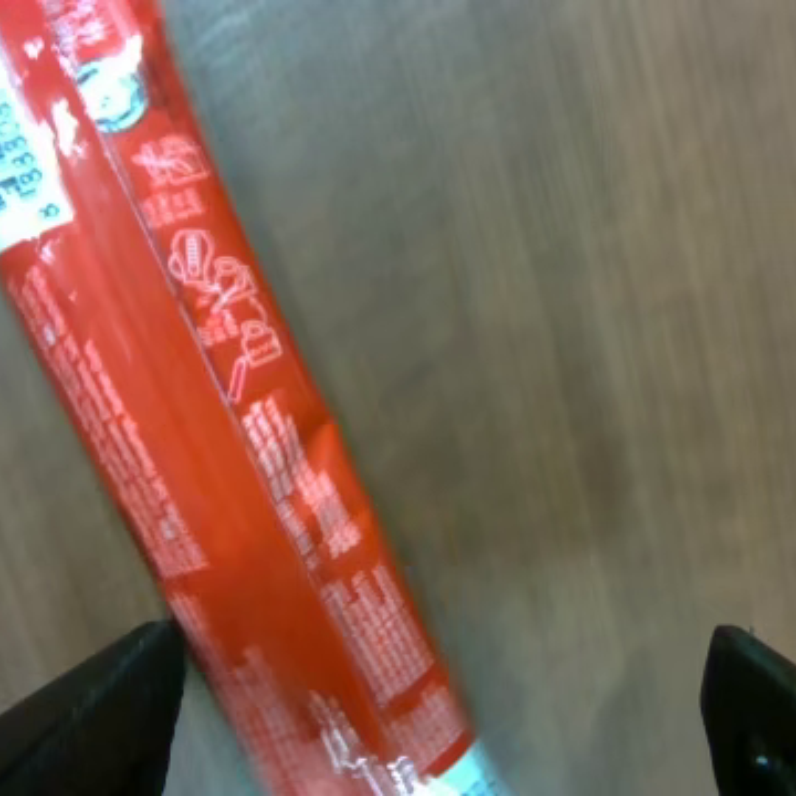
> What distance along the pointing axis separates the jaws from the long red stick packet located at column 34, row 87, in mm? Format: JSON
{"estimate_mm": 17}
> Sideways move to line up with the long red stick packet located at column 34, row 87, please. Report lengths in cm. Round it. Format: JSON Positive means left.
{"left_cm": 5}
